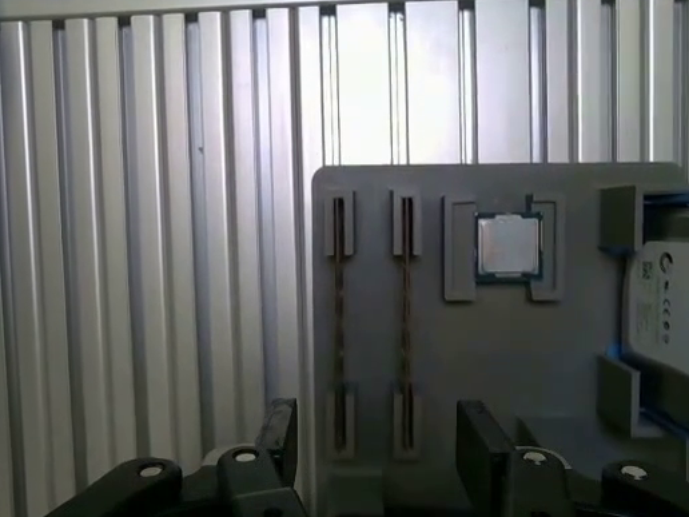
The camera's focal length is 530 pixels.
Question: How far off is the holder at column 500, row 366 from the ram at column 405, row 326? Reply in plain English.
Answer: Estimated: 5.9 centimeters.

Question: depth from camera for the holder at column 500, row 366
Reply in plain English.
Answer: Maybe 29.9 centimeters.

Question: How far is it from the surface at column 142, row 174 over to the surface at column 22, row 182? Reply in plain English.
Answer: About 7.4 centimeters.

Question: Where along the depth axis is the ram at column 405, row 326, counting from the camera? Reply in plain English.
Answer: The ram at column 405, row 326 sits about 29.6 centimeters away.

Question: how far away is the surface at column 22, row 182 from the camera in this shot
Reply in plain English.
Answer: The depth is 31.0 centimeters.

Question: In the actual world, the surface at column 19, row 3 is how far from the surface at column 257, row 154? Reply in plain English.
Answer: approx 16.8 centimeters

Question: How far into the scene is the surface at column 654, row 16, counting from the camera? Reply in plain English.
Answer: The depth is 29.0 centimeters.

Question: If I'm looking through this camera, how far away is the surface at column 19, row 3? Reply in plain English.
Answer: Close to 30.4 centimeters.

